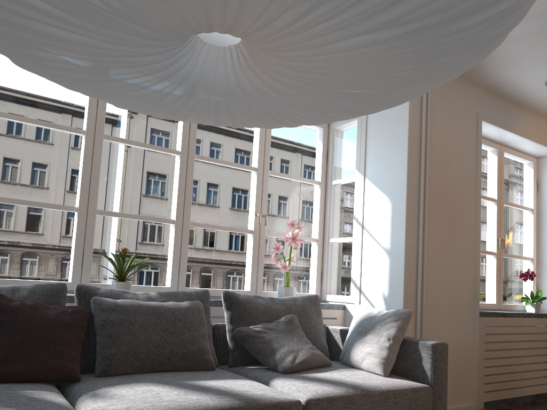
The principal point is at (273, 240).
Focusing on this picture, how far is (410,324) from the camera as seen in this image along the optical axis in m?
3.54

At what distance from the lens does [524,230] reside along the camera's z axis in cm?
2358

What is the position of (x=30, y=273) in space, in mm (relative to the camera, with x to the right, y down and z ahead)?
(-26591, 3569, 51738)

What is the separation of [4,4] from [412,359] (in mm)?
2693

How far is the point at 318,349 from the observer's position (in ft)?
9.93

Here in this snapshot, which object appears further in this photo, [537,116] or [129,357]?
[537,116]

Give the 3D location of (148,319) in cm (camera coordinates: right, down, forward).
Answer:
(-68, 43, 258)

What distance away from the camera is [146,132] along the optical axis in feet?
174

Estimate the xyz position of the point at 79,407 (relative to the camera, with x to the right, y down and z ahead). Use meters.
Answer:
(-0.81, 0.69, 1.96)

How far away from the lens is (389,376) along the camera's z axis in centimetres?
286

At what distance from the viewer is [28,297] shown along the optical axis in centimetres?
241

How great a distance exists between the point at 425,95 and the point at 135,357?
2878 millimetres

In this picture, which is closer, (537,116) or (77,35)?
(77,35)

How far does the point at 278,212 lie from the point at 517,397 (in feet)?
162

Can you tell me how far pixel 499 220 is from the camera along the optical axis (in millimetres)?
4681

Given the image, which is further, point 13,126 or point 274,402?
point 13,126

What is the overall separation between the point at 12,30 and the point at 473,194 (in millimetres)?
3786

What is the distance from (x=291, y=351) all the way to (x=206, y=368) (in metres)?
0.52

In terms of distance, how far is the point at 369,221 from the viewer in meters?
3.88

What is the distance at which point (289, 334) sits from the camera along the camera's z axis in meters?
3.01

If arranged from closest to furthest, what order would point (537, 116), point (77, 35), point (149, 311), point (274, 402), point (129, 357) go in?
point (77, 35) < point (274, 402) < point (129, 357) < point (149, 311) < point (537, 116)

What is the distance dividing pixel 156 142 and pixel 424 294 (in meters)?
52.8

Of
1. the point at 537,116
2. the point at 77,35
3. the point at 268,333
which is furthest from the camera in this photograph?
the point at 537,116
